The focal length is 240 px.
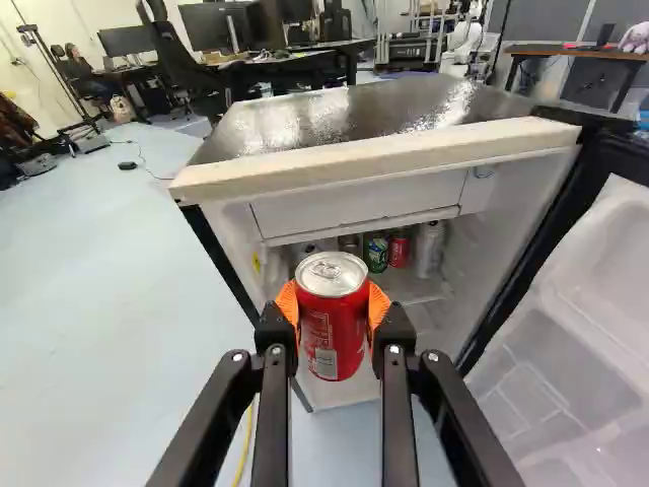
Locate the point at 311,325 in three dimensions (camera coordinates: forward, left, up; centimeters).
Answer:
(17.7, 1.6, -5.1)

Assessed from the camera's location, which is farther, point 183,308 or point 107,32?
point 107,32

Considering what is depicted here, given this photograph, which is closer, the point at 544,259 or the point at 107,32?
the point at 544,259

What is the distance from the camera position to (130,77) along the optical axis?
3.710m

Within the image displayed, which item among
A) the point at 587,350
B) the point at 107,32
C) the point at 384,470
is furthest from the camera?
the point at 107,32

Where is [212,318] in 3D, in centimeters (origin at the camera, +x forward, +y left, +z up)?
(106.1, 53.4, -27.5)

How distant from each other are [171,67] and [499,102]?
2105 millimetres

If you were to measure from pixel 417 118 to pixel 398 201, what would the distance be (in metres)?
0.116

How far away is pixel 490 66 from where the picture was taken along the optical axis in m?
2.413

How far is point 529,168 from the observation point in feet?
1.023

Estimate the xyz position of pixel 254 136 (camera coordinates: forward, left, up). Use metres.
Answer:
(0.329, 0.109, 0.163)

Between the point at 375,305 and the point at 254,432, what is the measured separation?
31.97 inches

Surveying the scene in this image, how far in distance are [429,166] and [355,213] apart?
14.4 centimetres

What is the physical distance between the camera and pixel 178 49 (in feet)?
5.013

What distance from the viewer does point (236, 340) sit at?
0.971 metres

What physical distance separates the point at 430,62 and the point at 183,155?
4.765 m

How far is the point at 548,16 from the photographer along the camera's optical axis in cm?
212.6

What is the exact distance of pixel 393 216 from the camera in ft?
1.357

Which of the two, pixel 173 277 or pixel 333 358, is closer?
pixel 333 358

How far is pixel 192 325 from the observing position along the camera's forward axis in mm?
1043

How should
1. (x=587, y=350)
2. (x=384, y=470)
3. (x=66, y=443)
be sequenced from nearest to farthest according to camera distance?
(x=384, y=470), (x=587, y=350), (x=66, y=443)

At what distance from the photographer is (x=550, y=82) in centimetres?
233.4

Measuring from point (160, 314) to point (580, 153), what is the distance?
55.42 inches
